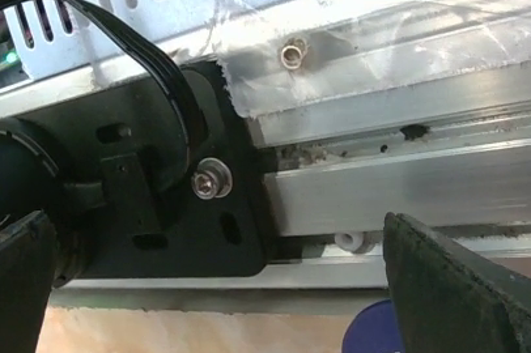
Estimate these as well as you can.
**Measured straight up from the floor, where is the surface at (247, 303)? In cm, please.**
0

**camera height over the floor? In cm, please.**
15

